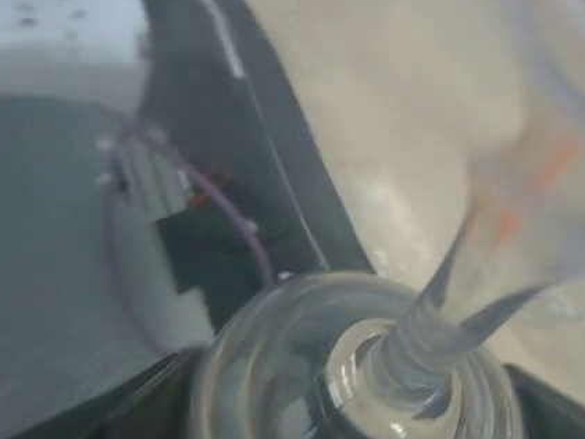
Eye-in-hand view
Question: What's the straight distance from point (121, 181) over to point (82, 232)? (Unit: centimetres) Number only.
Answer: 5.4

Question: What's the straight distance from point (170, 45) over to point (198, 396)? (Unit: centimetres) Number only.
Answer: 31.7

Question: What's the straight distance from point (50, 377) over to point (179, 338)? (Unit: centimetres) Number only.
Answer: 11.1

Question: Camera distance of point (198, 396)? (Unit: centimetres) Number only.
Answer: 11.3

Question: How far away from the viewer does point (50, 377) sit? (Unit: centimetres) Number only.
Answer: 50.6

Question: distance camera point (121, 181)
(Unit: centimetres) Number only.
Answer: 53.9

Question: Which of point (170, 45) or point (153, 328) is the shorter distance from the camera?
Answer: point (170, 45)

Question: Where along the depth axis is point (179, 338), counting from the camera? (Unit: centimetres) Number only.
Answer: 48.7

